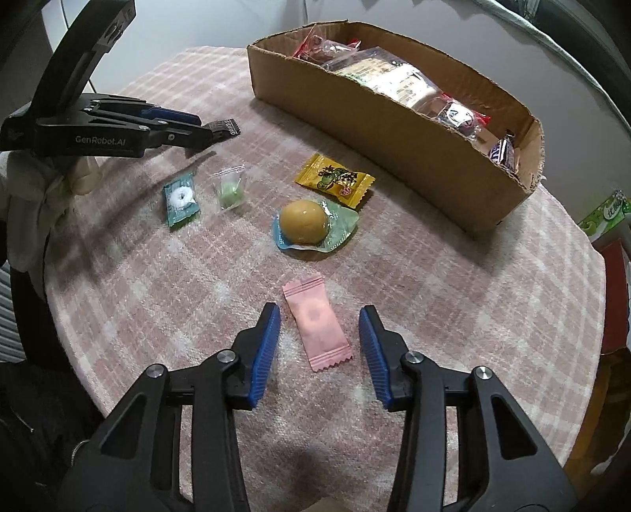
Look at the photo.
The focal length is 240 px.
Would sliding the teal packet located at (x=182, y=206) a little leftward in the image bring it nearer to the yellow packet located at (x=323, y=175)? no
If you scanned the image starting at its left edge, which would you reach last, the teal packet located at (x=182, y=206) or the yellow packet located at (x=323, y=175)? the yellow packet
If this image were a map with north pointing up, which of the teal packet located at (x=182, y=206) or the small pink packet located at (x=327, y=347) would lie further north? the teal packet
